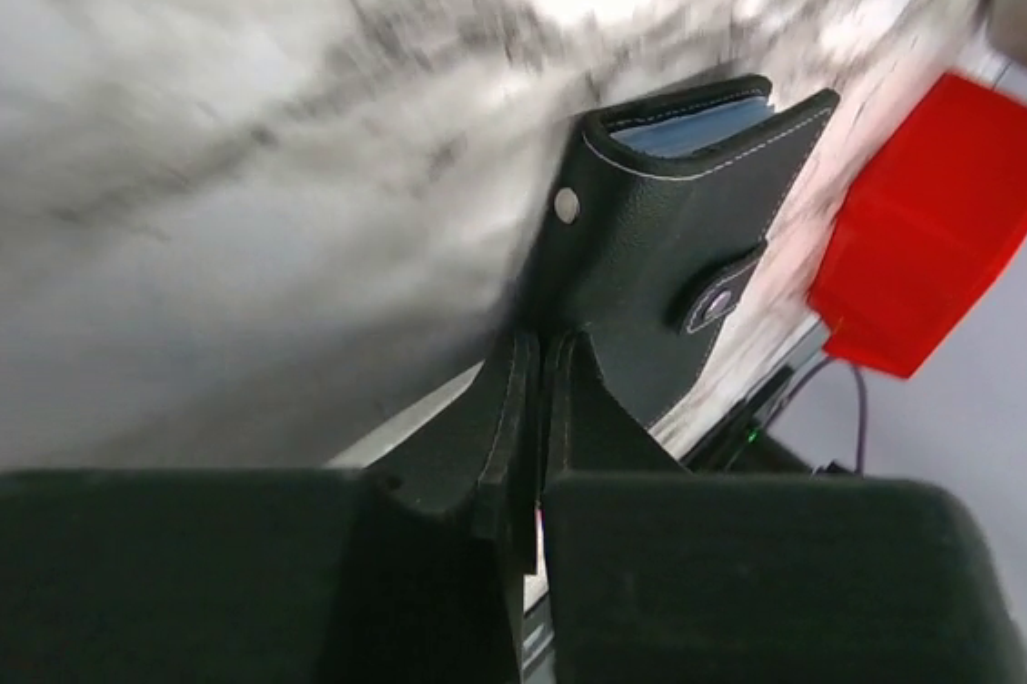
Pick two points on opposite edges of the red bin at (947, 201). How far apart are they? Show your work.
Physical size ≈ 19.2 cm
Opposite edges: (835, 355), (1016, 102)
Size in the image = √((1016 - 835)² + (355 - 102)²) = 311 px
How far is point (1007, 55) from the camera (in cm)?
38.5
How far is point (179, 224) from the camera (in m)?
0.076
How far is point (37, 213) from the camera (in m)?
0.064
